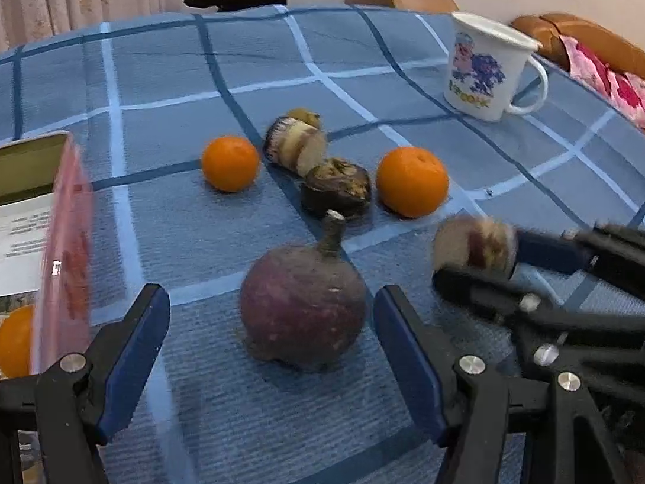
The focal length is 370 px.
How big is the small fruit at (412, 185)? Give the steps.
Actual size ≈ 4.3 cm
Edges: (412, 147), (412, 218)
Size in the image = 218 − 147 = 71 px
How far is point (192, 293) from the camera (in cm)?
17.2
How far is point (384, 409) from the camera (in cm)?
12.8
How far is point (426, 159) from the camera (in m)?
0.207
